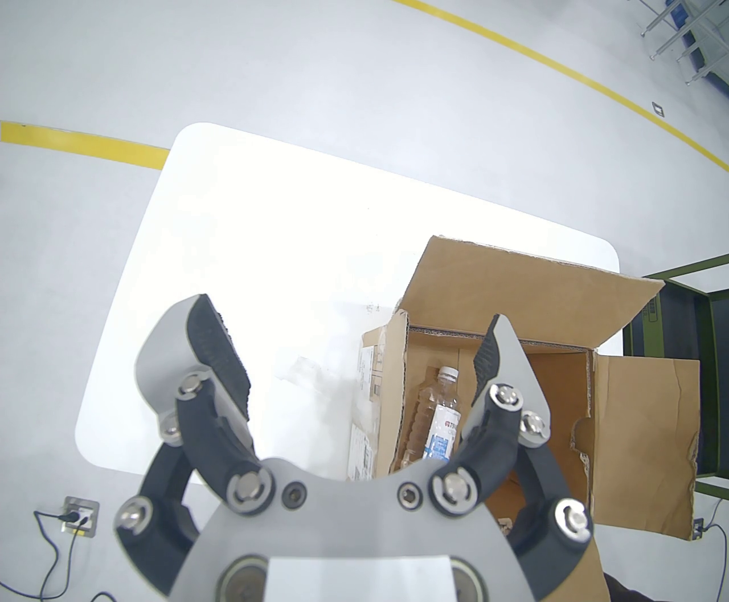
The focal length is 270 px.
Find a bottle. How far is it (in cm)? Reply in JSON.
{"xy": [431, 438], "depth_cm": 39.9}
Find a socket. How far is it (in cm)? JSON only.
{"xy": [87, 508], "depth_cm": 80.0}
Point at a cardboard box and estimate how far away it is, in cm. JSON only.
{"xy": [623, 417], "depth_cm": 33.9}
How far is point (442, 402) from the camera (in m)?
0.43
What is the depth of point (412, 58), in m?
1.45
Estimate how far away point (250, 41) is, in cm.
125.7
